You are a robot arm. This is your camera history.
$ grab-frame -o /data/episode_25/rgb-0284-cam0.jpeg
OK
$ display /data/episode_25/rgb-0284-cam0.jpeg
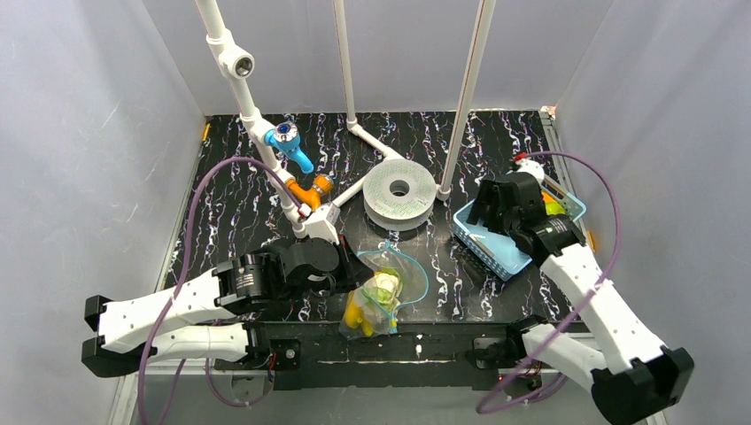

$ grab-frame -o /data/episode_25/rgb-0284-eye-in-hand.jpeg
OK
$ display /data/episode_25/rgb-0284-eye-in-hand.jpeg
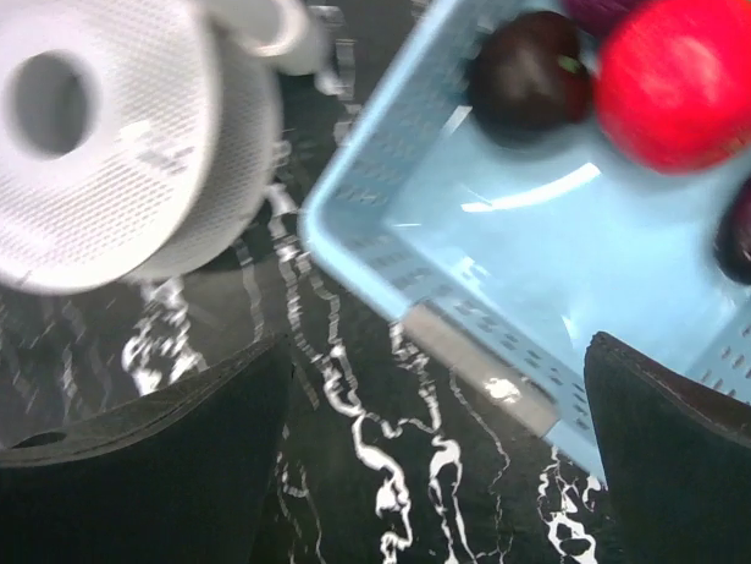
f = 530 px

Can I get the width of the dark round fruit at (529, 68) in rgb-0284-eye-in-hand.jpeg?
To grasp the dark round fruit at (529, 68) in rgb-0284-eye-in-hand.jpeg, the gripper must open about 52 mm.
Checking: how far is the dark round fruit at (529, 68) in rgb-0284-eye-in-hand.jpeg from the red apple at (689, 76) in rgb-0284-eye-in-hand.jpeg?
Between the dark round fruit at (529, 68) in rgb-0284-eye-in-hand.jpeg and the red apple at (689, 76) in rgb-0284-eye-in-hand.jpeg, the distance is 67 mm.
